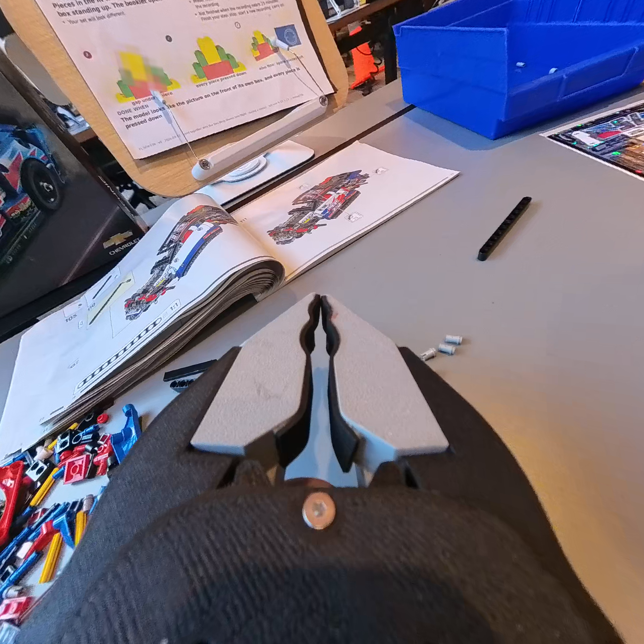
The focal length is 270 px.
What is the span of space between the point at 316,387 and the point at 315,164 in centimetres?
38.5

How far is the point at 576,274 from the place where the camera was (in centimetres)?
19.5

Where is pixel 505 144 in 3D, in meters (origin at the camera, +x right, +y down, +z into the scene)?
(0.222, -0.214, 0.326)

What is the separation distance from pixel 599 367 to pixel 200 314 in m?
0.277

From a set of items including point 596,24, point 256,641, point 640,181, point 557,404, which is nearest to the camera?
point 256,641

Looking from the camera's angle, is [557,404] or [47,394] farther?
[47,394]

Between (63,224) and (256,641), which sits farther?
(63,224)

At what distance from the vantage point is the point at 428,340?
0.633 feet

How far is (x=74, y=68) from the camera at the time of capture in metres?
0.279

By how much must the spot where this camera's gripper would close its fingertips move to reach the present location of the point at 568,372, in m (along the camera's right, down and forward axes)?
(0.143, 0.044, 0.005)

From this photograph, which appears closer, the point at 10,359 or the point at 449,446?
the point at 449,446

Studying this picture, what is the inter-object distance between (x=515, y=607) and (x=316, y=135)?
62.4 centimetres

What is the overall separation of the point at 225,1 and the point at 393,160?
27.3 centimetres

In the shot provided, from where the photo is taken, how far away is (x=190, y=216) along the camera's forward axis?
30.6 centimetres

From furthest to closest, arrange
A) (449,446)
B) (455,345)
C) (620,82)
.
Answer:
(620,82) > (455,345) > (449,446)

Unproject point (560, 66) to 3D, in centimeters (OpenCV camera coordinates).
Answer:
(35.7, -38.2, 40.4)

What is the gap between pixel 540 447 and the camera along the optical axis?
5.47 inches

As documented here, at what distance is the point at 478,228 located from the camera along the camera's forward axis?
0.817ft

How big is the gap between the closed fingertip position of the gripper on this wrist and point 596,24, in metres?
0.550

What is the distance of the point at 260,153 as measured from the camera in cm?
36.3

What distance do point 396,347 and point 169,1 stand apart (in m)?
0.466

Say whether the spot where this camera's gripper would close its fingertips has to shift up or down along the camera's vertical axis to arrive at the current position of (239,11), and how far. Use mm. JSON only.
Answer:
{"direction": "up", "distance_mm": 366}

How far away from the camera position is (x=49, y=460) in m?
0.207

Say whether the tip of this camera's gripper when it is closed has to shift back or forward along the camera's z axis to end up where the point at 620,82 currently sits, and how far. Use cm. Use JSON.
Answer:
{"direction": "forward", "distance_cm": 15.7}

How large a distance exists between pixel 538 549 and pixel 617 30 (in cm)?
59.2

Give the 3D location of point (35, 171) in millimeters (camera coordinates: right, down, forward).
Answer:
(-330, -173, 310)

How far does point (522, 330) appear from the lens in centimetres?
17.9
